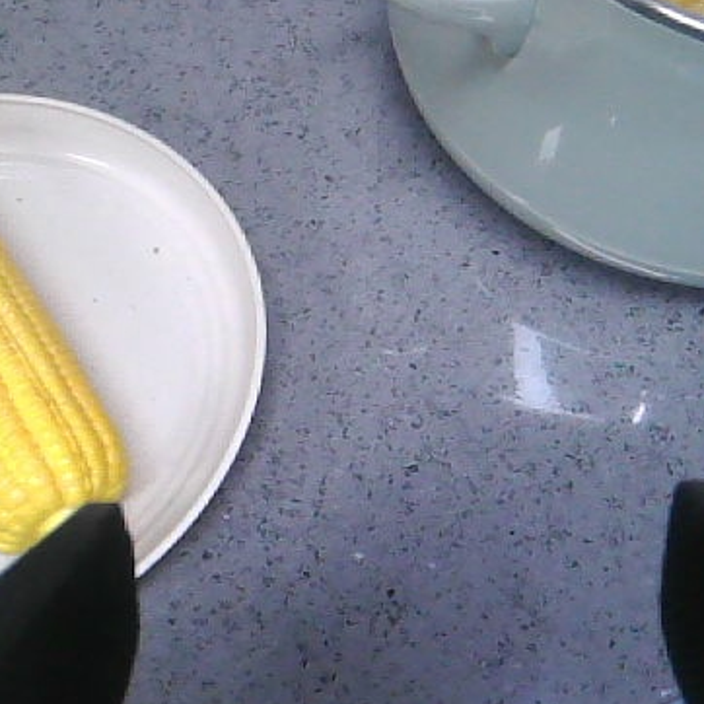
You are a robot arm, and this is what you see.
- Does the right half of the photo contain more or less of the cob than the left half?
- Less
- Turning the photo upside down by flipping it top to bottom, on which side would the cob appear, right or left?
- Left
